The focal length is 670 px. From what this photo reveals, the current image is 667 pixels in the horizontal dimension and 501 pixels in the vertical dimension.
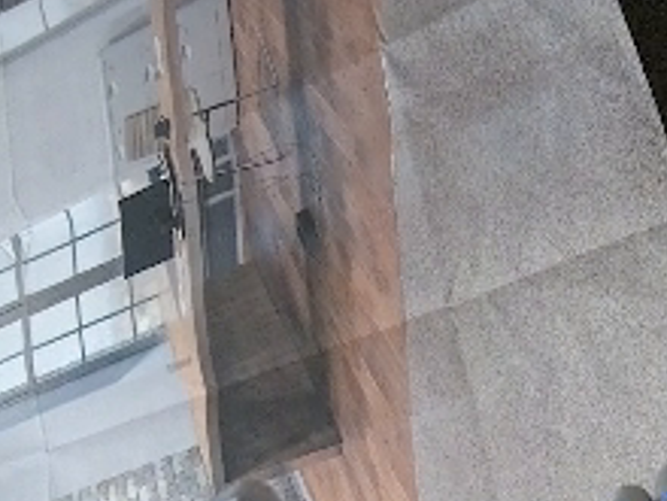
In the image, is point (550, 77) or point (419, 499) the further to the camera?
point (550, 77)

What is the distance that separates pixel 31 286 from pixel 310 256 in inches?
11.90

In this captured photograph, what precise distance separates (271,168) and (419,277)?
0.587 ft

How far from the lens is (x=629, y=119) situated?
20.03 inches

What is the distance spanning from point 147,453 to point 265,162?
0.260 metres

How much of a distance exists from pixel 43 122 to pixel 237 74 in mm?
226

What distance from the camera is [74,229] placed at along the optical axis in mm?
748

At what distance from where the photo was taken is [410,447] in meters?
0.513

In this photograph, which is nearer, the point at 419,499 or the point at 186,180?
the point at 419,499

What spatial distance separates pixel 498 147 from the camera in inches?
21.86

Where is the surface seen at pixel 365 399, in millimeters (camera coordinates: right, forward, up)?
(26, 544, -111)

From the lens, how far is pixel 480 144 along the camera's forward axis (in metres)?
0.565

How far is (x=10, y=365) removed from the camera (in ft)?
2.408

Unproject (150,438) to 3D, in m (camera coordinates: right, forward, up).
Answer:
(-0.156, 0.632, -0.156)

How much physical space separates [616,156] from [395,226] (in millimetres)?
187

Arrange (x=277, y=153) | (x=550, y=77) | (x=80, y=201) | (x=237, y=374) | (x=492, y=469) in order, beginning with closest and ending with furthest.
(x=492, y=469), (x=550, y=77), (x=237, y=374), (x=277, y=153), (x=80, y=201)

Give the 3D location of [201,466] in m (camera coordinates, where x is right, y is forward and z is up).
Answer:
(-0.109, 0.598, -0.172)

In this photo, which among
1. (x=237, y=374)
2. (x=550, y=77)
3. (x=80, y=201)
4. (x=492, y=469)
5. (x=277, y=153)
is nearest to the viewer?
(x=492, y=469)

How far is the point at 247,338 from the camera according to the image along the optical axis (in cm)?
61.5

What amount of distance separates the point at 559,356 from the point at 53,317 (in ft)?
1.614

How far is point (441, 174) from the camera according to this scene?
0.573m

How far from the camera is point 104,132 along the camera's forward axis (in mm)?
767

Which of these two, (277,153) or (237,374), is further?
(277,153)
